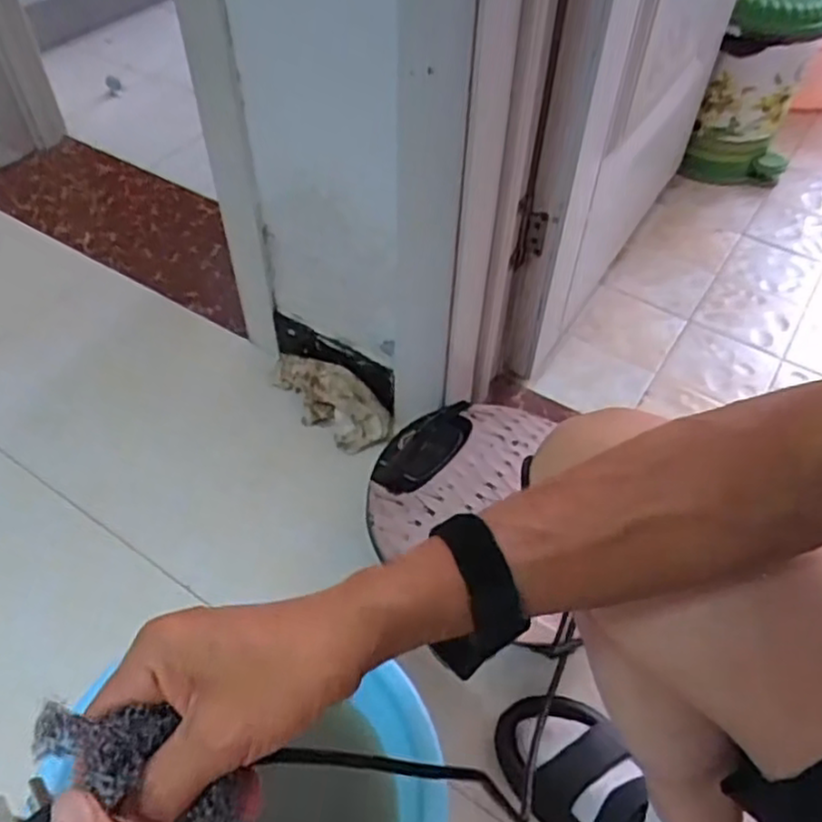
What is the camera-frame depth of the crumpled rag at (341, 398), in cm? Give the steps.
Edges: (277, 363), (388, 438)
True size across the line of sight ≈ 18.6 cm
Size in the image = √((388 − 277)² + (438 − 363)²) = 134 px
Focal length ≈ 710 px
Depth = focal length × true size / size in the image = 710 × 18.6 / 134 = 98.6 cm
